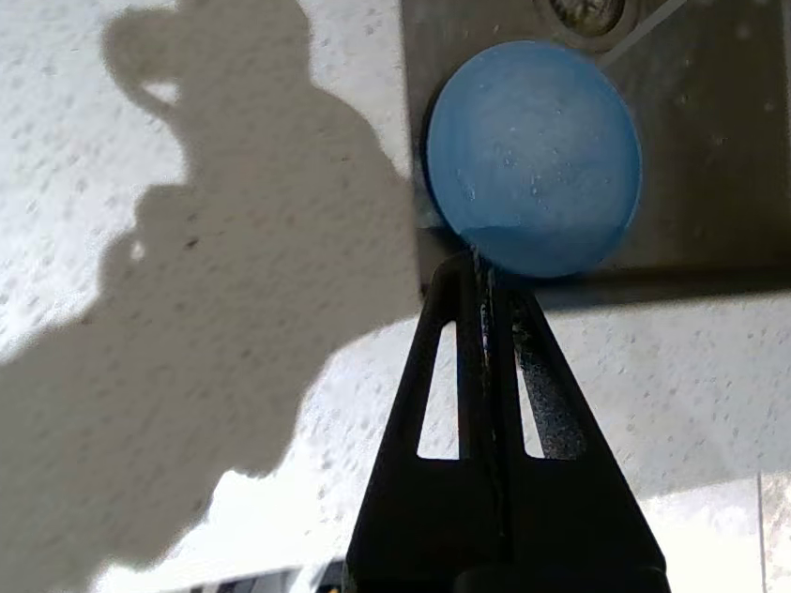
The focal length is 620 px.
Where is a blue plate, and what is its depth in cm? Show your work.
Location: (533, 144)
Opposite edges: (533, 41), (533, 276)
Apparent span = 276 - 41 = 235 px
Physical span ≈ 19.9 cm
Distance = focal length · physical span / apparent span = 620 · 19.9 / 235 = 52.5 cm
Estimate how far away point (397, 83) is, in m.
0.276
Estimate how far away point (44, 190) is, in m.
0.230
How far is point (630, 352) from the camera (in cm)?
31.0
